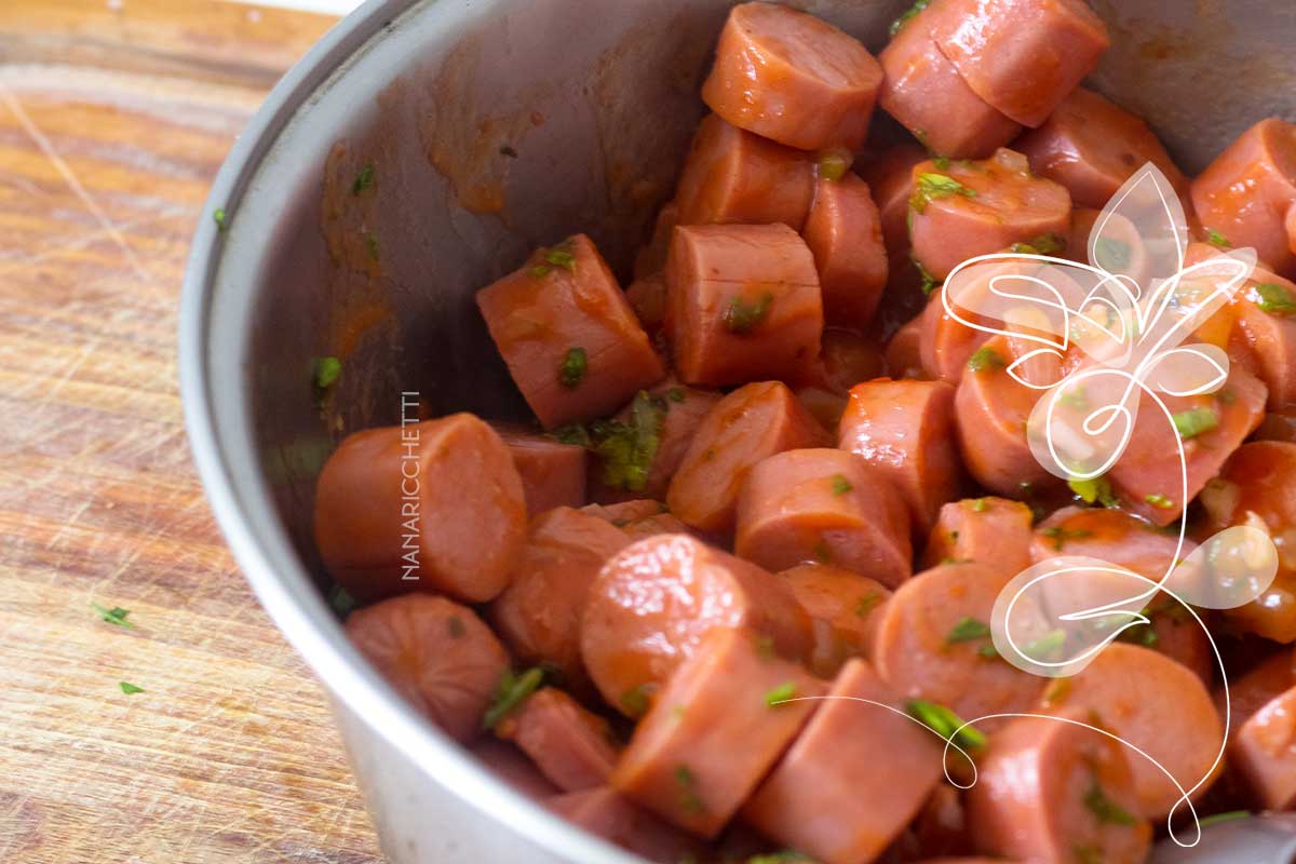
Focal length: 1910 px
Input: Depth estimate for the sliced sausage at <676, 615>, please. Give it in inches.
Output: About 8.9 inches.
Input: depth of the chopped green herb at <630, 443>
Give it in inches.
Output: About 11.0 inches.
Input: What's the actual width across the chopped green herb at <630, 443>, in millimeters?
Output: About 10 millimeters.
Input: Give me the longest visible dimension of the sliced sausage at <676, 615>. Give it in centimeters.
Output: About 2.6 centimeters.
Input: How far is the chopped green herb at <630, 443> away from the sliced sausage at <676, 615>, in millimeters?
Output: About 58 millimeters.
